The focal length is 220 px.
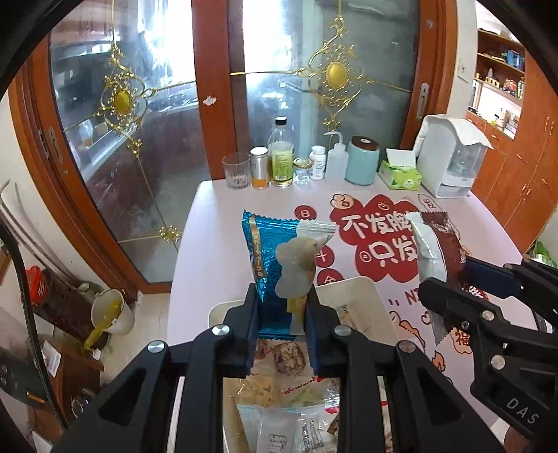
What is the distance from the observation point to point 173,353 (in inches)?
2.58

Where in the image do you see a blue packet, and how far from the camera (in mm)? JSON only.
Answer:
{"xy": [260, 244], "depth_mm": 105}

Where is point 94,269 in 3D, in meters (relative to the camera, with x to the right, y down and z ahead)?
(-0.965, 0.178, 0.817)

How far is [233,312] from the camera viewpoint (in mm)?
91

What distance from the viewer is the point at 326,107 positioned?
1.803 feet

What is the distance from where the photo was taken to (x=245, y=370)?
2.58 inches

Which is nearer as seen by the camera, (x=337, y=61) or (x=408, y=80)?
(x=337, y=61)

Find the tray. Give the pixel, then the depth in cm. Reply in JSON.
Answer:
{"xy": [366, 289], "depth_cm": 30.6}

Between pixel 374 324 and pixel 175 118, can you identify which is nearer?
pixel 374 324

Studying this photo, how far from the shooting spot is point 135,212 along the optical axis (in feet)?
2.386

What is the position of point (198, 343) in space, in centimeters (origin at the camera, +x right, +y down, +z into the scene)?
(-2.9, 3.9, 6.7)

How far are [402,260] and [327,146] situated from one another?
1.402 ft

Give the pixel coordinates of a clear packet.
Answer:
[296, 268]

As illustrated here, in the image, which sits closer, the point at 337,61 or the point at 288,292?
the point at 288,292

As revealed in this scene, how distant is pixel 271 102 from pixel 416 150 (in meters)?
0.521

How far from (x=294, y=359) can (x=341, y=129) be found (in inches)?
25.35

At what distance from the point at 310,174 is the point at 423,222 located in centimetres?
53.6

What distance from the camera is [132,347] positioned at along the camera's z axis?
88.9cm

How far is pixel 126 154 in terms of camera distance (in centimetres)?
55.4

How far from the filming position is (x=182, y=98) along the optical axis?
1.562 ft
